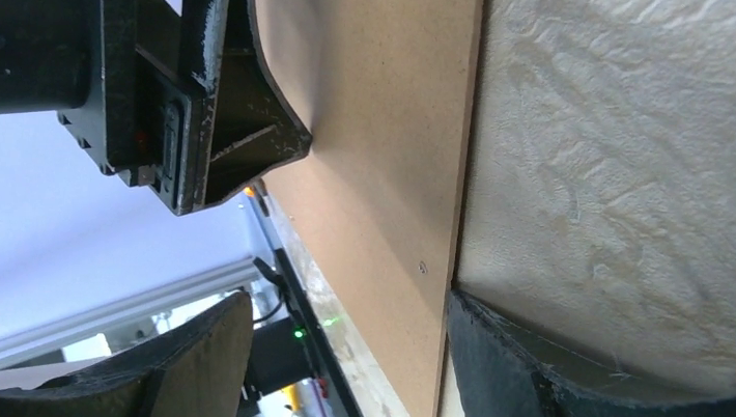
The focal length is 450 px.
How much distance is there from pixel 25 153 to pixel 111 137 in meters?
0.43

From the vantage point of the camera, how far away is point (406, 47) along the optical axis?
5.01 inches

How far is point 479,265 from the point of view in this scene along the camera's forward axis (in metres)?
0.13

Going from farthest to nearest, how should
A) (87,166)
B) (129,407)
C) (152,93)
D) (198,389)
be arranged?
1. (87,166)
2. (152,93)
3. (198,389)
4. (129,407)

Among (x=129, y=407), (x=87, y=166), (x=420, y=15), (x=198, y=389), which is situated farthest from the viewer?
(x=87, y=166)

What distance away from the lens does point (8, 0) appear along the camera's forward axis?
124 millimetres

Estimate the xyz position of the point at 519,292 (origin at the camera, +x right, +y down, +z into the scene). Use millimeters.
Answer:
(39, 21, 116)

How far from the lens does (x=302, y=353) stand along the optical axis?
0.42 meters

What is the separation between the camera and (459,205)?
0.13 metres

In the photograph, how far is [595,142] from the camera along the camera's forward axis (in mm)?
84

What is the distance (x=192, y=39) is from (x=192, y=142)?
3.4cm

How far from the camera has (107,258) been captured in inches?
24.90

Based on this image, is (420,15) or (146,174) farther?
(146,174)

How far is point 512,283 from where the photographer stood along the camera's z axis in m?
0.12

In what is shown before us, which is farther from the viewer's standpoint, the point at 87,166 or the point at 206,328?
the point at 87,166

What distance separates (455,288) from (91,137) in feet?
0.46

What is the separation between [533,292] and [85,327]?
74.9cm

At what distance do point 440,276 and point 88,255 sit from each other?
2.044 ft

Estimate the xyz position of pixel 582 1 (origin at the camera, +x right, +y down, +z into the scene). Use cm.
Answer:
(3.6, -3.5, 7.8)

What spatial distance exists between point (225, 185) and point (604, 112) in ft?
0.50

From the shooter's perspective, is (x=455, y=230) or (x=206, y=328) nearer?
(x=206, y=328)

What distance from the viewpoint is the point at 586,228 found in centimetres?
9.2

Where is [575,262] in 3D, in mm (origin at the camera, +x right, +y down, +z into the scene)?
(44, 12, 96)
